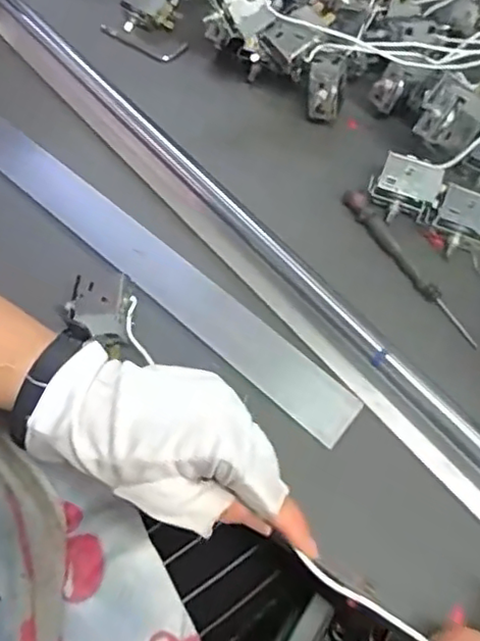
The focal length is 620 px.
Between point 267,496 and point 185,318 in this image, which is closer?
point 267,496

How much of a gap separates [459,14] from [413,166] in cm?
16.8

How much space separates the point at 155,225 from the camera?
0.460 m

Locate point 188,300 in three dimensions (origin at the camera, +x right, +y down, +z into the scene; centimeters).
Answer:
(-3.7, -1.5, 43.3)

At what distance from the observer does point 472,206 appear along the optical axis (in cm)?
45.1

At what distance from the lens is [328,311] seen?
1.330 ft

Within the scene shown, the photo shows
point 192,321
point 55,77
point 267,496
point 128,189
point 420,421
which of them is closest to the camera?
point 267,496

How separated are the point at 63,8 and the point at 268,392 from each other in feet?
1.435

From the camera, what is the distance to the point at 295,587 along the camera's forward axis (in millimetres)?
501

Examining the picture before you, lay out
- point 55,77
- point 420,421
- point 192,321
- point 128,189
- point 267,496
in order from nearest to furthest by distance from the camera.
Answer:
1. point 267,496
2. point 420,421
3. point 192,321
4. point 128,189
5. point 55,77

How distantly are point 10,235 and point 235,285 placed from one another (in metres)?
0.178

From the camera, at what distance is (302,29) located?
1.535 feet

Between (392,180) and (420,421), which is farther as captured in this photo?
(392,180)

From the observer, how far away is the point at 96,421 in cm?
32.2

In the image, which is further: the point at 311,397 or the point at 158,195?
the point at 158,195

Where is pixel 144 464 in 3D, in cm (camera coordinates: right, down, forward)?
(-4.8, 6.9, 31.2)

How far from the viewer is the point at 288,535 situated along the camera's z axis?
0.326 metres

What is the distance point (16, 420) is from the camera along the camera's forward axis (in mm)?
329

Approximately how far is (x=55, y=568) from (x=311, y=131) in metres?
0.392

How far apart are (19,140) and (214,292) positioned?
0.217m

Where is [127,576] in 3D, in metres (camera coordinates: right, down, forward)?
(-0.080, 0.177, 0.459)

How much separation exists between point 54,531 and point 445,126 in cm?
41.7

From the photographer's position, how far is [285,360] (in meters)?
0.418
